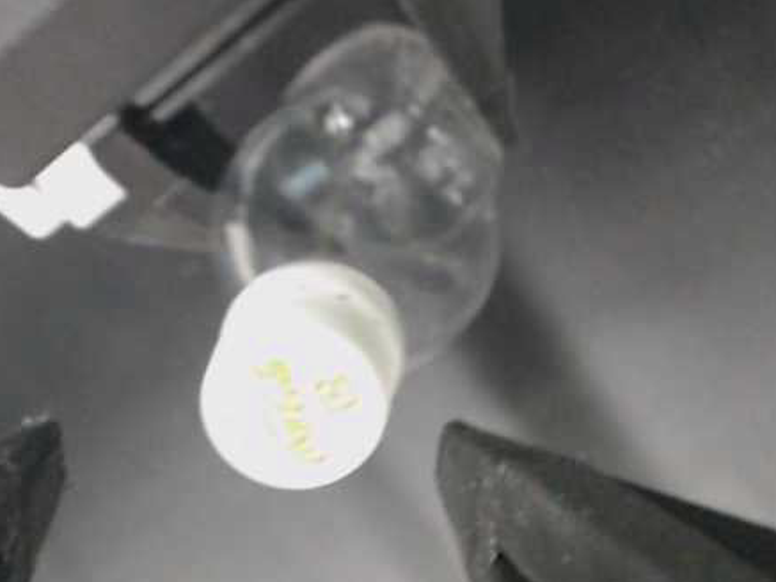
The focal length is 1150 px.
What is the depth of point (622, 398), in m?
0.388
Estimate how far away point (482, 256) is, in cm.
25.9
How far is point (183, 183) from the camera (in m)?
0.299
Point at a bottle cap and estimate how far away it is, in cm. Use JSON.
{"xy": [309, 353], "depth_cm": 18.8}
